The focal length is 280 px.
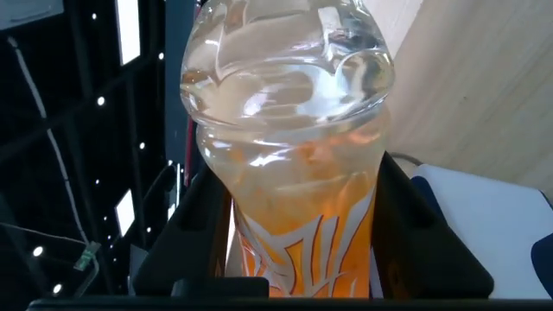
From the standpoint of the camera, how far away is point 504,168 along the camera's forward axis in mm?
187

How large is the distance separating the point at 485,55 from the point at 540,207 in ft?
0.49

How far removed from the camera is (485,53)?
8.96 inches

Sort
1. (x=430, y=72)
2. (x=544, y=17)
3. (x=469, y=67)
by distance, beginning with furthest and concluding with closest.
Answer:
(x=430, y=72) → (x=469, y=67) → (x=544, y=17)

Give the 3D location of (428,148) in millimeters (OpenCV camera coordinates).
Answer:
(151, -9, 275)

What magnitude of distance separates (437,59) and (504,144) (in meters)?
0.14

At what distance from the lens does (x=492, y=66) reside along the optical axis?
0.21 m

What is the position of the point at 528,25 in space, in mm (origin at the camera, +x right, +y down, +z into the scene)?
(175, -91, 192)

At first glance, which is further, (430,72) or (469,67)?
(430,72)

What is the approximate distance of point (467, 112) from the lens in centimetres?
23.3

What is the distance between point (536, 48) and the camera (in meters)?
0.18

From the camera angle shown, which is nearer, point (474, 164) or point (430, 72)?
point (474, 164)

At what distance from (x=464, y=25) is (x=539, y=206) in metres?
0.21

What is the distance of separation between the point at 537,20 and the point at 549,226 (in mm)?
145

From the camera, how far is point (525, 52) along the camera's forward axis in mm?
188

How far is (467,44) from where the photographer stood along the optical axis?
0.25 m

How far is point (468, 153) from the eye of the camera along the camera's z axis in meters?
0.22

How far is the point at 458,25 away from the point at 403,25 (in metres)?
0.11

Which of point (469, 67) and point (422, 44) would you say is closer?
point (469, 67)

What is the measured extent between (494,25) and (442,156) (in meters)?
0.11

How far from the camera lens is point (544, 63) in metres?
0.17

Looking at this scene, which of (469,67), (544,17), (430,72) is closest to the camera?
(544,17)

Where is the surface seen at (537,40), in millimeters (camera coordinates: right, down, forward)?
(172, -76, 182)
